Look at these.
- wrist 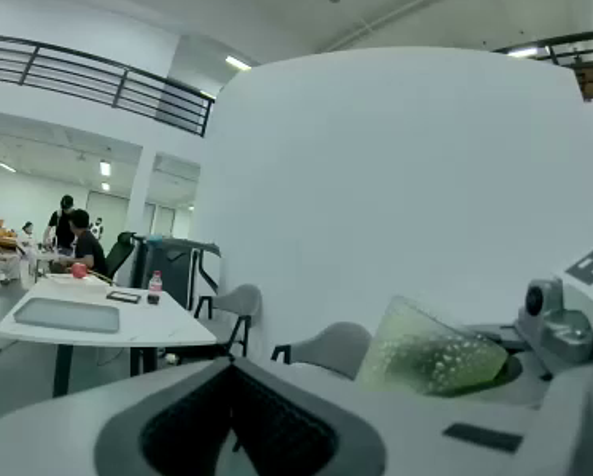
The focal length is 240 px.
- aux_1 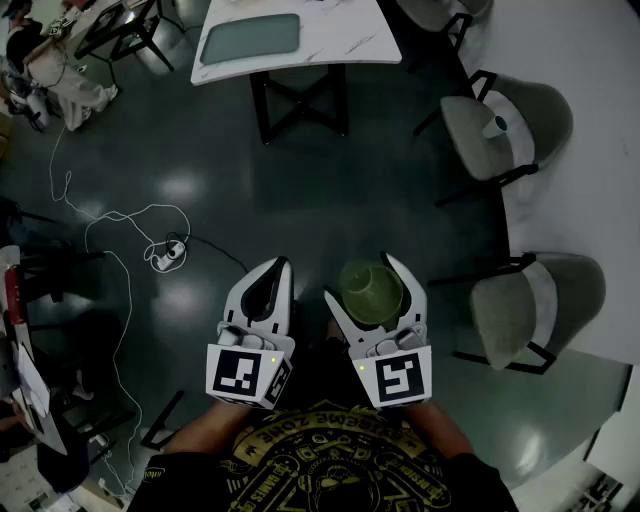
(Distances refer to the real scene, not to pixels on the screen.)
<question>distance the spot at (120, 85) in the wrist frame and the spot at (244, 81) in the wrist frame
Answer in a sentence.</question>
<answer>It comes to 6.4 feet.</answer>
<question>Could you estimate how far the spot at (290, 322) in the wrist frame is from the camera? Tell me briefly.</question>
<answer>5.6 feet, roughly.</answer>
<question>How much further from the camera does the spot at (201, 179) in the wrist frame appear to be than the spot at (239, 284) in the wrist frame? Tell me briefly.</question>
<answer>3.8 feet more distance.</answer>
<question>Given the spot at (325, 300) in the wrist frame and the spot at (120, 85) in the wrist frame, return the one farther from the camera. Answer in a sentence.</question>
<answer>It would be the spot at (120, 85) in the wrist frame.</answer>
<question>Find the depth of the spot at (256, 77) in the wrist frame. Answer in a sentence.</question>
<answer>The spot at (256, 77) in the wrist frame sits about 8.9 feet away.</answer>
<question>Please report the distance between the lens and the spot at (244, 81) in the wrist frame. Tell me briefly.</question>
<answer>Around 9.7 feet.</answer>
